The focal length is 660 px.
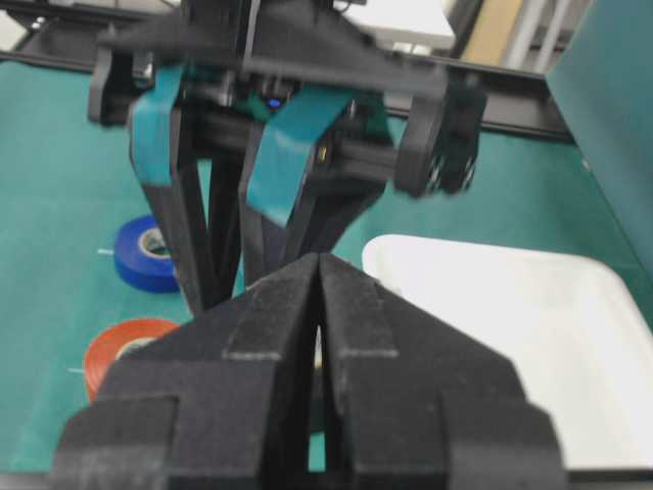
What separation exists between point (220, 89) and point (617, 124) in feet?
1.951

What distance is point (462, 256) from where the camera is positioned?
0.550 meters

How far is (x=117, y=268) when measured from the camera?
506mm

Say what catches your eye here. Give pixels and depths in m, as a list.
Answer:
- white case [511, 327]: 0.529 m

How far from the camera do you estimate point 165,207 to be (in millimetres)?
204

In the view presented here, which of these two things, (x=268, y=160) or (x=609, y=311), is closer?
(x=268, y=160)

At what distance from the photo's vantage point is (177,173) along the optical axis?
0.649 ft

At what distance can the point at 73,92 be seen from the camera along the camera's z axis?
71.5 centimetres

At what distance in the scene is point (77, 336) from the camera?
1.502 feet

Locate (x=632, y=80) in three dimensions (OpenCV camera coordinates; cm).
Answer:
(31.1, -16.8, 67.9)

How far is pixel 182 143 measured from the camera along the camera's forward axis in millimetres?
200

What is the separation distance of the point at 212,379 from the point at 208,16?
14.3 centimetres

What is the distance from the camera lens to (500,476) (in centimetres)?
7.7

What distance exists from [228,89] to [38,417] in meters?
0.292

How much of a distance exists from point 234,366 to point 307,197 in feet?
0.347

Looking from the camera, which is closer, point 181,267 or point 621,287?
point 181,267

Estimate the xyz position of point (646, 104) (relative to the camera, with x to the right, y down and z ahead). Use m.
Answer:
(0.311, -0.136, 0.648)

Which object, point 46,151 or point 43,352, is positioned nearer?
point 43,352
